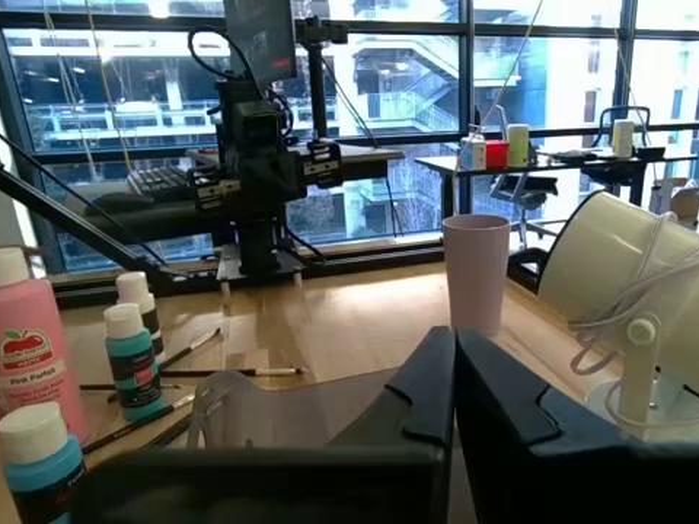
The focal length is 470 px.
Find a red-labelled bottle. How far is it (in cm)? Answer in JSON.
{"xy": [12, 310], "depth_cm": 32.9}
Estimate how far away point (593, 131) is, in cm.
407.8
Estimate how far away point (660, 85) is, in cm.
430.8
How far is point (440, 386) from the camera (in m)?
0.073
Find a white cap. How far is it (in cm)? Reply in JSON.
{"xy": [31, 428], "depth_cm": 24.7}
